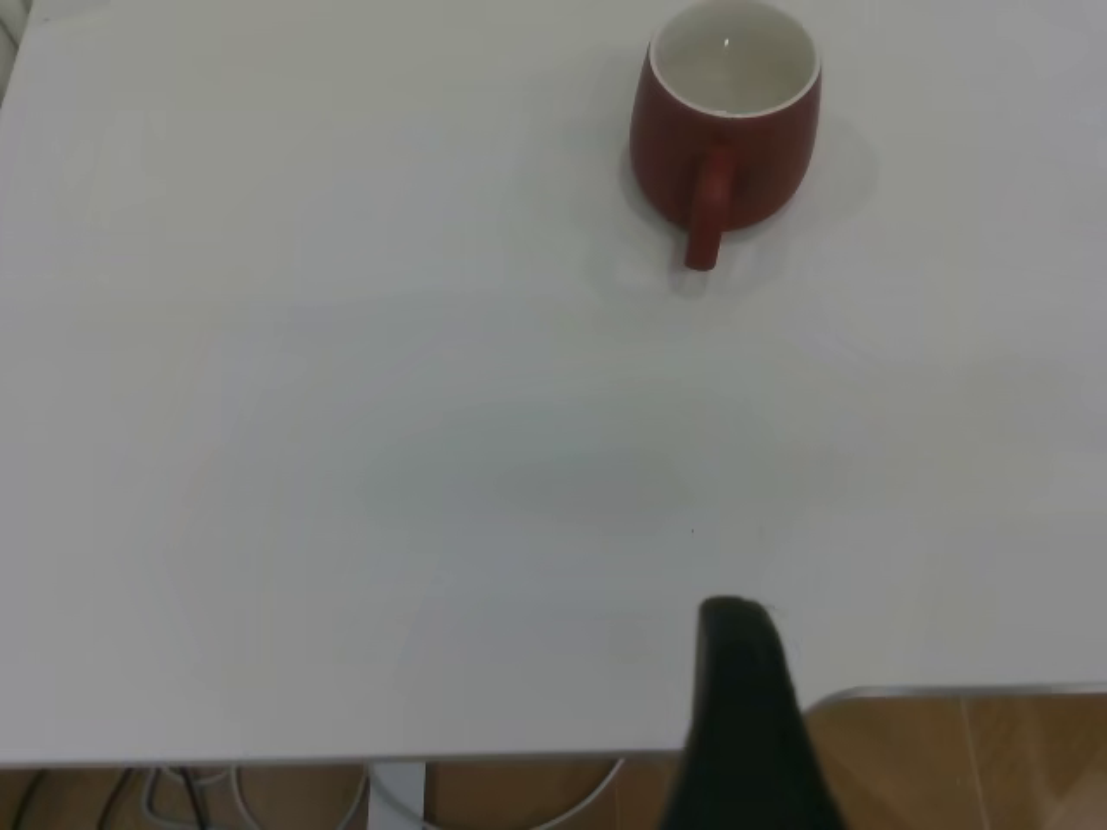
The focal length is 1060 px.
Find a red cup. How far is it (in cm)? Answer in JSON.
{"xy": [723, 120], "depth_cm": 48.0}
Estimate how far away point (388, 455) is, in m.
0.496
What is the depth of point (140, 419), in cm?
50.6
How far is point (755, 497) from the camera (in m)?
0.485
